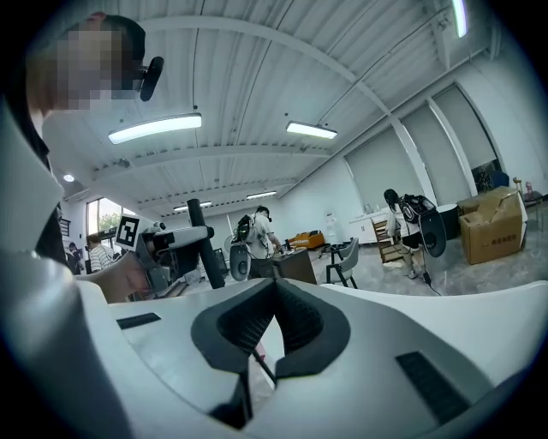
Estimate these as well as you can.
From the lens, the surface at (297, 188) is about 5.448 m away.
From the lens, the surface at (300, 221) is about 5.694 m away.
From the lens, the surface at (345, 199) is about 3.628 m away.
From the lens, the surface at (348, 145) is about 3.135 m away.
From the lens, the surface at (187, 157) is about 1.939 m away.
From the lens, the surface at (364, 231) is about 2.802 m away.
